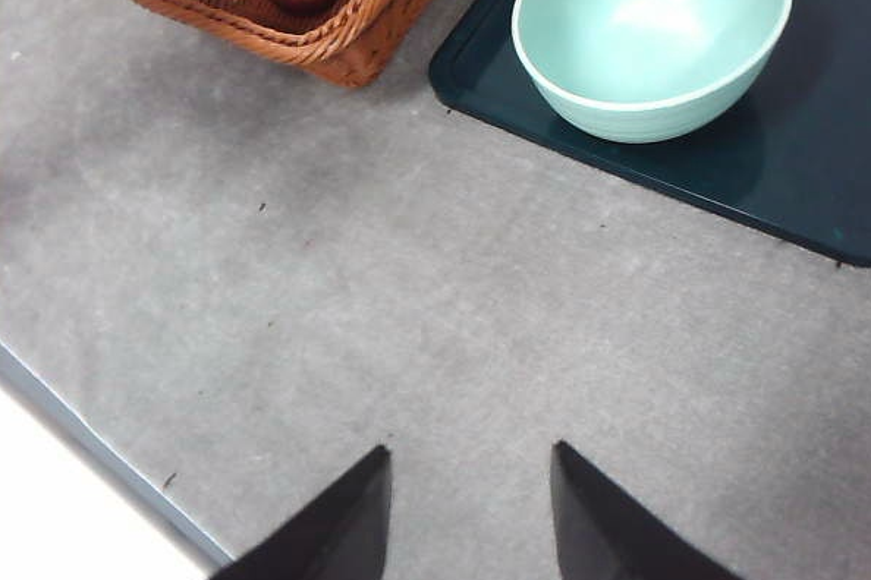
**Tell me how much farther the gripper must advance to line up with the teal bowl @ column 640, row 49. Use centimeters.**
27.2 centimeters

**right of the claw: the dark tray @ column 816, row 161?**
yes

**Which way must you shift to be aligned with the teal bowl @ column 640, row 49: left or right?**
right

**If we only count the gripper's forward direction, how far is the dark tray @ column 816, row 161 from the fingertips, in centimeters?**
20.3 centimeters

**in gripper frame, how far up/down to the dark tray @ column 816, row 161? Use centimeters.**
up by 2.4 centimeters

